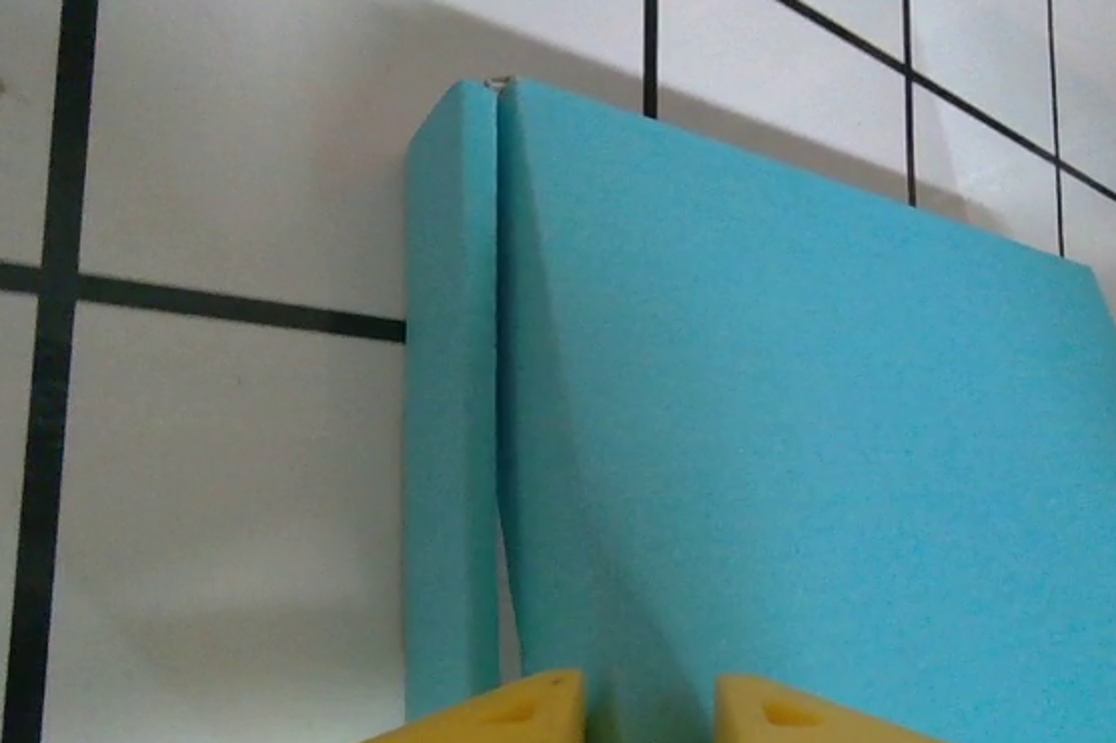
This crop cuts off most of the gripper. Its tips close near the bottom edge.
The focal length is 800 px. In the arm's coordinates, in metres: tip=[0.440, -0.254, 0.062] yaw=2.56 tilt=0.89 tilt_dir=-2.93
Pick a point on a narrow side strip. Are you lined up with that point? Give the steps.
Narrow side strip: pixel (451, 417)
Spot straight below the gripper: (648, 709)
Gap right in the picture ≈ -0.011 m
Gap up in the picture ≈ 0.037 m
Picture right, in the arm's axes = (cos(yaw), sin(yaw)) = (cos(2.56), sin(2.56)) = (-0.836, 0.549)
Picture up, in the arm's axes = (-sin(yaw), cos(yaw)) = (-0.549, -0.836)
Move = gap right · picture right + gap up · picture up = -0.011 · (-0.836, 0.549) + 0.037 · (-0.549, -0.836) = (-0.011, -0.037) m
Target = tip + move = (0.440, -0.254) + (-0.011, -0.037) = (0.429, -0.291) m
Length of the move = √((-0.011)² + (-0.037)²) = 0.039 m
Lined up (within 0.02 m)? 0.039 ≥ 0.02, so no
